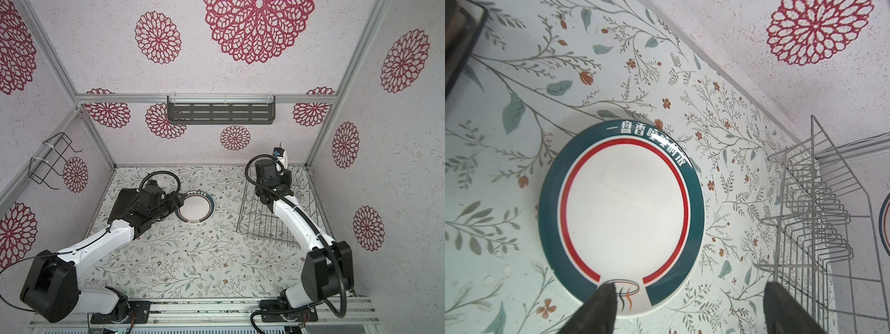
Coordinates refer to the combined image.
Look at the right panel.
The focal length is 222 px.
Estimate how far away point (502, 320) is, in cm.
17.7
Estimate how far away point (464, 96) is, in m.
0.192
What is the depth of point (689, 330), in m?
0.287
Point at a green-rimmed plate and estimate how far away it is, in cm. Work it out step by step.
Location: (625, 211)
Endpoints: (541, 187), (701, 243)
Apparent size = sqrt((701 - 541)**2 + (243 - 187)**2) = 170 px
Physical size ~ 19.5 cm
Distance = focal length * physical size / apparent size = 222 * 19.5 / 170 = 25.5 cm
